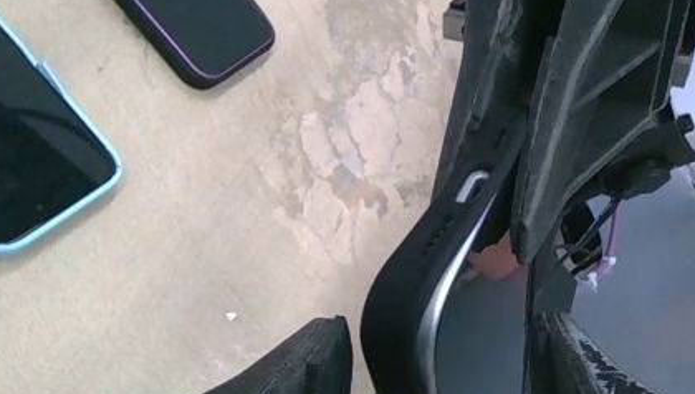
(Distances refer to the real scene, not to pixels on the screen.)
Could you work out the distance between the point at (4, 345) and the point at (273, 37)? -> My estimate is 23 cm.
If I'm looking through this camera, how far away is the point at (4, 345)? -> 31 cm.
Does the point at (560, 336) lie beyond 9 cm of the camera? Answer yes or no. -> Yes.
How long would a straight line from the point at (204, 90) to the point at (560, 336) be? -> Roughly 33 cm in a straight line.
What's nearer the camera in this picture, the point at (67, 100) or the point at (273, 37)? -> Pretty sure it's the point at (67, 100).
